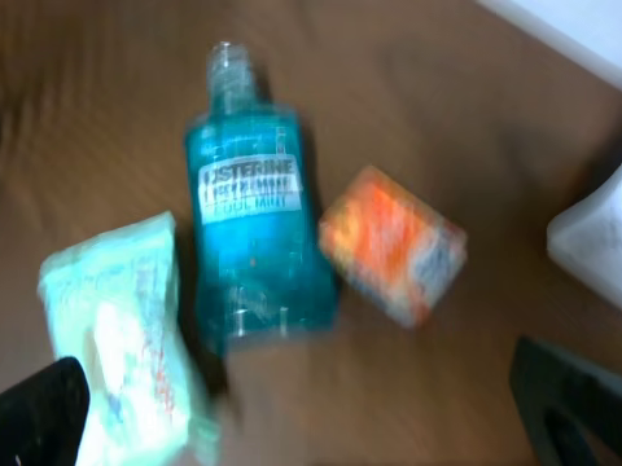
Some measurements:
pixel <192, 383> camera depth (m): 0.217
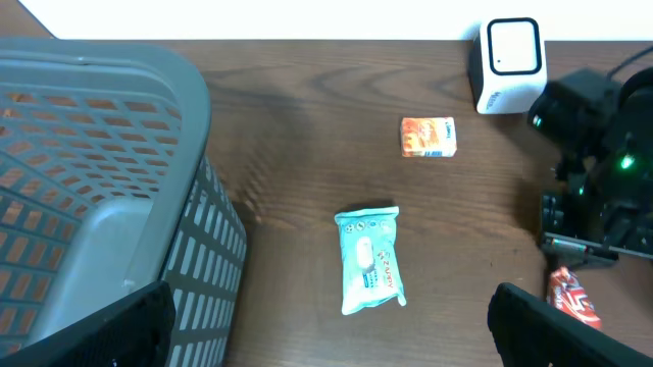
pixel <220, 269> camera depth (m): 0.329
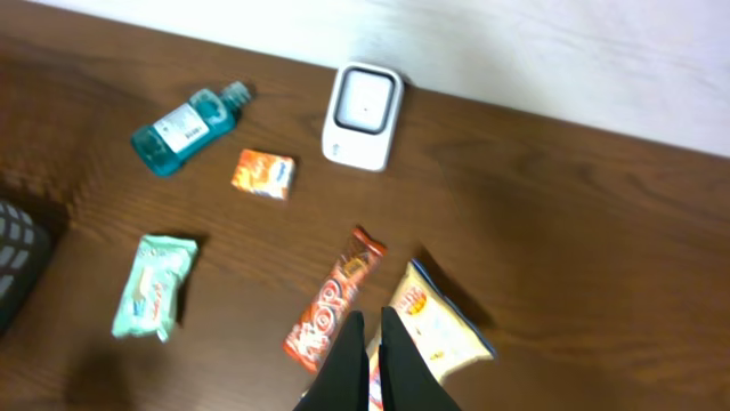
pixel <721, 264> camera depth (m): 0.512
